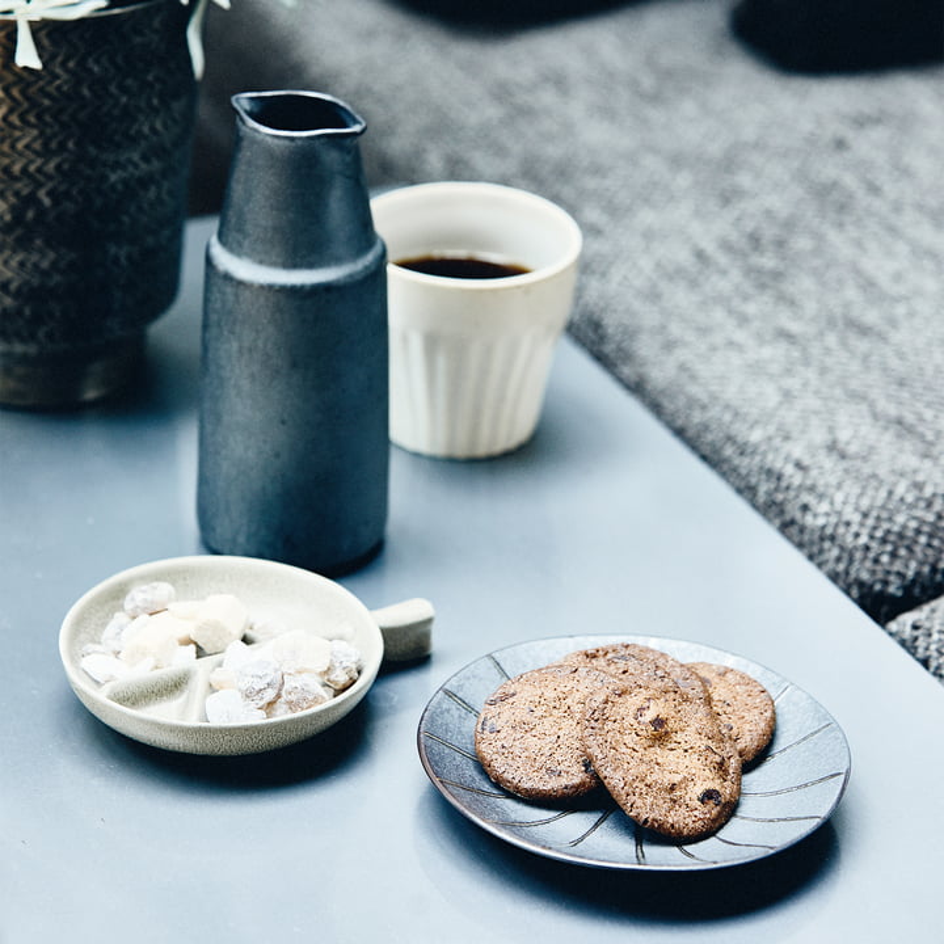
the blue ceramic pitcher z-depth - 843 millimetres
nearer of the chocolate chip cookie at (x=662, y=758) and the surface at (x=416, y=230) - the chocolate chip cookie at (x=662, y=758)
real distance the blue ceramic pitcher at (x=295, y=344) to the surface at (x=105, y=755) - 179 millimetres
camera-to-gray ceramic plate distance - 758 millimetres
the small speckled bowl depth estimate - 811 millimetres
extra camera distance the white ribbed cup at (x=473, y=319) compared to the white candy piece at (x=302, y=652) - 133 millimetres
